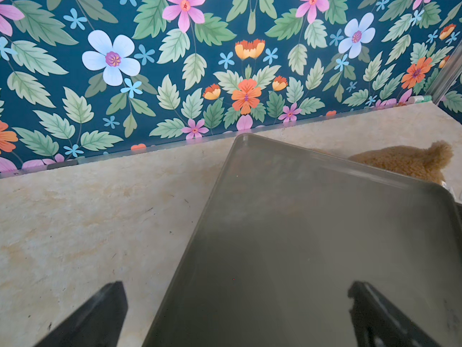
[request] What's the lateral misalignment of the brown plush toy relative to the jaws?
[reply] 25.5 centimeters to the right
[request] After going 20 centimeters forward, am I still short of the brown plush toy? Return a boolean.
[reply] true
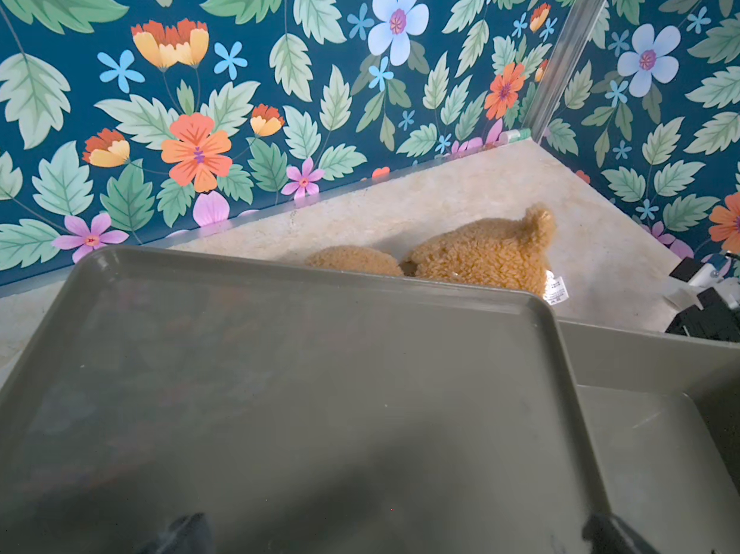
[request] What's the lateral misalignment of the brown teddy bear at (492,253) relative to the jaws?
[reply] 7.2 centimeters to the right
[request] After going 50 centimeters forward, am I still short of the brown teddy bear at (492,253)? Return a boolean.
[reply] false
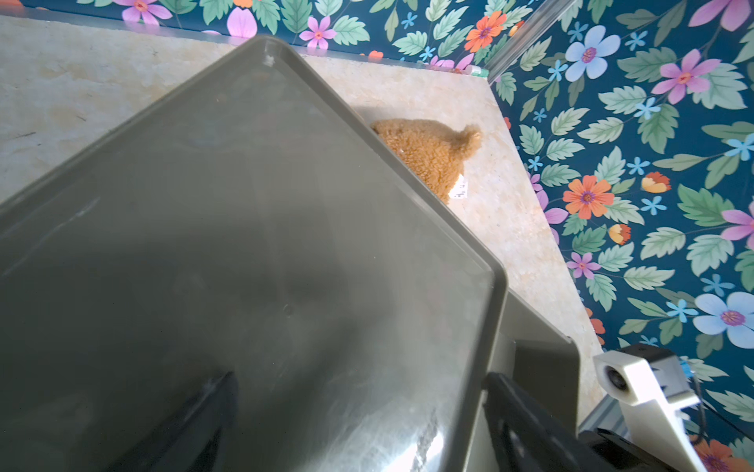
[request] What's the lateral misalignment of the brown plush toy relative to the jaws?
[reply] 7.7 centimeters to the right
[request] After going 30 centimeters forward, am I still short of the brown plush toy? Return a boolean.
[reply] false
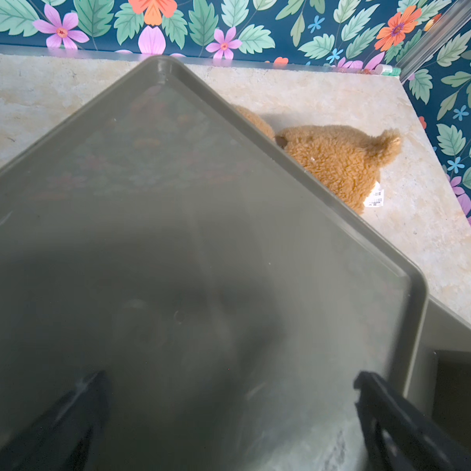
[request] What's the lateral misalignment of the brown teddy bear relative to the jaws?
[reply] 10.9 centimeters to the right
[request] After going 9 centimeters forward, am I still short of the brown teddy bear? Return a boolean.
[reply] true
